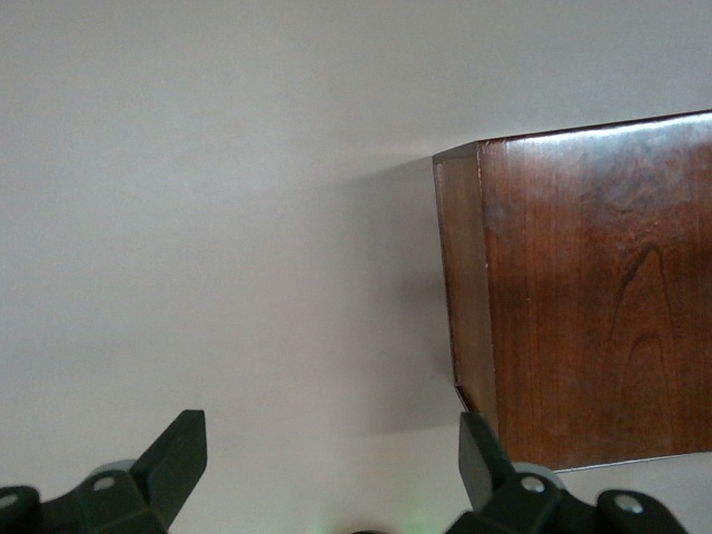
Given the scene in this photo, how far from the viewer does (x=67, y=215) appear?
1.951ft

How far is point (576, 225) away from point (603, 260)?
0.146ft

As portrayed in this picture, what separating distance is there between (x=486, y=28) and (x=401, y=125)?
0.538 ft

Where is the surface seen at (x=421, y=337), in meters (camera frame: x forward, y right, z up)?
(0.638, 0.091, -0.097)

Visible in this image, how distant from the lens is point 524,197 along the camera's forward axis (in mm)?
391

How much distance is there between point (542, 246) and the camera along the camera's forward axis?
1.312 feet

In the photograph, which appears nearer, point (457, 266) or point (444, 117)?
point (457, 266)

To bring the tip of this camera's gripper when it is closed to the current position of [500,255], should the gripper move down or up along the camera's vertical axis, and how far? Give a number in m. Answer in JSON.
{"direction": "up", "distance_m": 0.078}

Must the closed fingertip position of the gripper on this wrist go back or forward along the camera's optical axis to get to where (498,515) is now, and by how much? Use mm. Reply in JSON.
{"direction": "back", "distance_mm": 78}

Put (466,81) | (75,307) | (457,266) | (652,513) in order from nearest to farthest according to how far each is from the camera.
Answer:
(652,513) → (457,266) → (466,81) → (75,307)

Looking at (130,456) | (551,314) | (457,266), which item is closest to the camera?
(551,314)

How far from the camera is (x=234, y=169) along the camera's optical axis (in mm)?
587

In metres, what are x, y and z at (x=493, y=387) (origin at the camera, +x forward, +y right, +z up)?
(0.436, 0.136, -0.117)

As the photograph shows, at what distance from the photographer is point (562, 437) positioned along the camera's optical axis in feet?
1.442

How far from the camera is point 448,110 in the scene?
0.576 m

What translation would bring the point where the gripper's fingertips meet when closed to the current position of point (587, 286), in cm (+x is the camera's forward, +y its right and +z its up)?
(24.4, 22.8, 4.8)

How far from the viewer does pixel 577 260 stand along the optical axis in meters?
0.403

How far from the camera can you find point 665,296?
0.413 metres

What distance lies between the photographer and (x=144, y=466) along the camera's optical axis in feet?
0.377

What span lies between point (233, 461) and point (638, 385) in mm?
567

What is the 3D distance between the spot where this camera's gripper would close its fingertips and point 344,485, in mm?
591

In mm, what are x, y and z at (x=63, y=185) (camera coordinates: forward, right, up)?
(587, -406, 119)

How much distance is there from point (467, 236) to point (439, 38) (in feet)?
0.935

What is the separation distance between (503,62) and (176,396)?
665 millimetres

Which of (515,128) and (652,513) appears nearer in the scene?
(652,513)

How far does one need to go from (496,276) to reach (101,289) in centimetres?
54.4

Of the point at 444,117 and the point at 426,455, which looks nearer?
the point at 444,117
